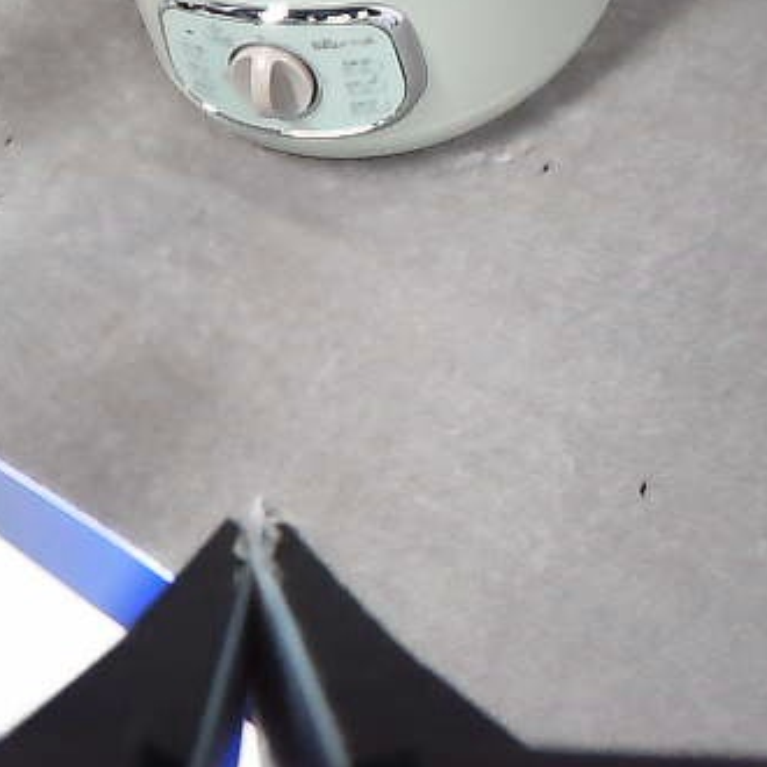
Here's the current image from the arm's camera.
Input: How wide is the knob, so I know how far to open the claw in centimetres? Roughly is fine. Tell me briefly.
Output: 3 cm wide.
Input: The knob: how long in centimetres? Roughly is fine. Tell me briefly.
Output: I make the knob about 4 cm.
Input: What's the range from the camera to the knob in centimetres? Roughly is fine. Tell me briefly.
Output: Depth: 44 cm.
